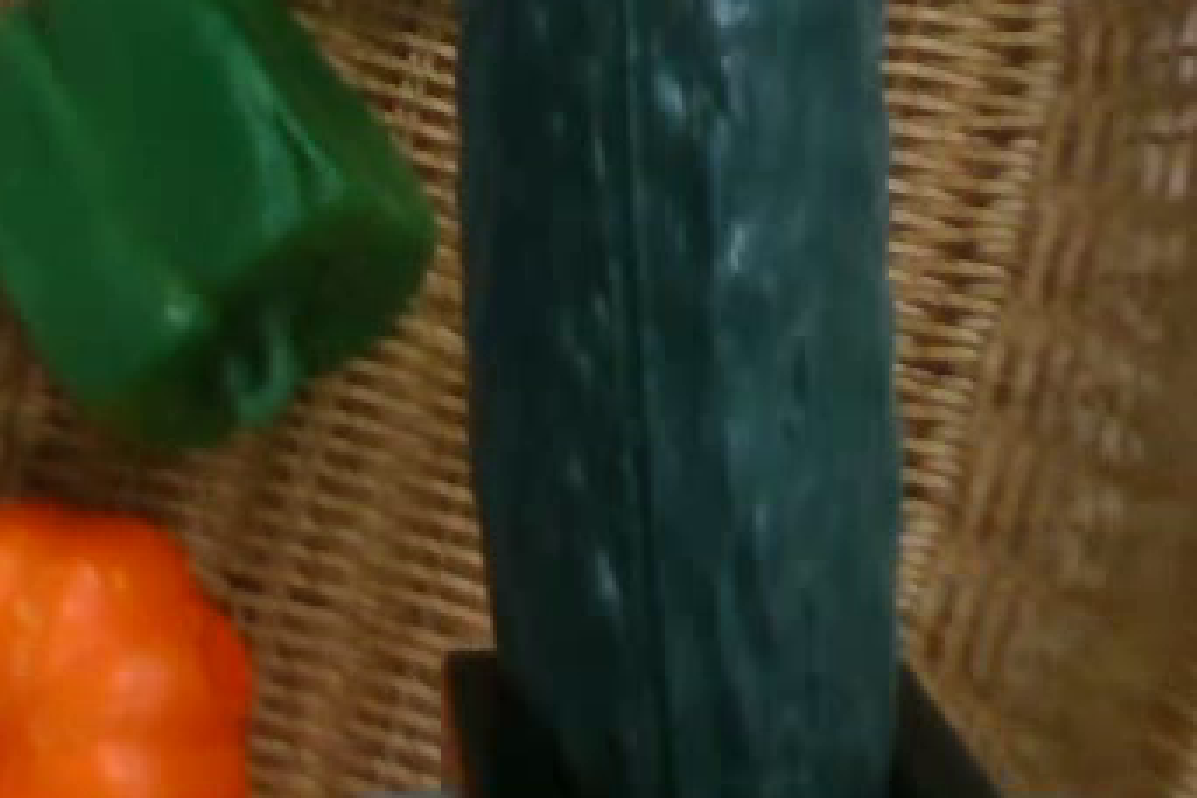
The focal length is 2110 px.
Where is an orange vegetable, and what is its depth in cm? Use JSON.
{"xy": [15, 687], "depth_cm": 34.8}
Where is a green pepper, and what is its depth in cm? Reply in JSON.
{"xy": [201, 218], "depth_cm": 34.0}
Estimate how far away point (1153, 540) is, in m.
0.314
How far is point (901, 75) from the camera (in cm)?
37.6
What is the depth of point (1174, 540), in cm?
30.7
